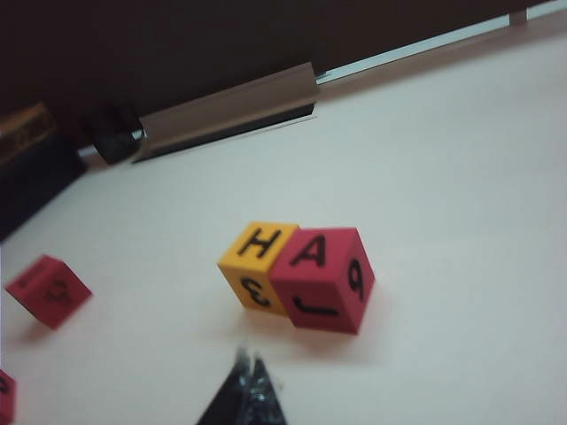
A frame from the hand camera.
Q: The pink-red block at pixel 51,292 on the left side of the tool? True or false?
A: true
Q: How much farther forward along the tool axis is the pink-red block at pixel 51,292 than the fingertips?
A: about 0.238 m
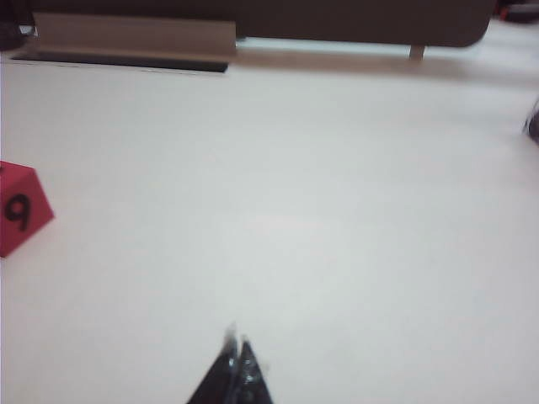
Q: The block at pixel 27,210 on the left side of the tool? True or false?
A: true
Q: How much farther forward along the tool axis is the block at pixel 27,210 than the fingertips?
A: about 0.185 m
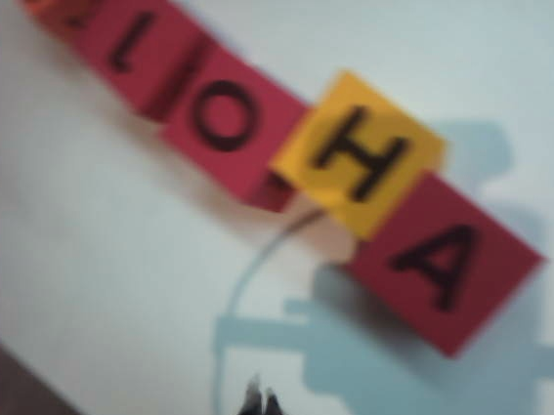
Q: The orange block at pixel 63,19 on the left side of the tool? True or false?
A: true
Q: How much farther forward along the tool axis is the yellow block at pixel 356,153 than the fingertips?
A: about 0.100 m
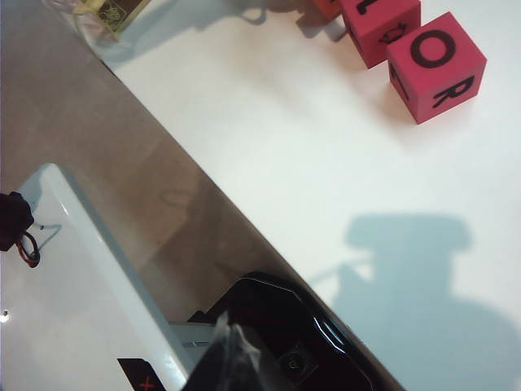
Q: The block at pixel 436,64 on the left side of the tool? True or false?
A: false
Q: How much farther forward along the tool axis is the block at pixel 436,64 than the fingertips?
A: about 0.216 m
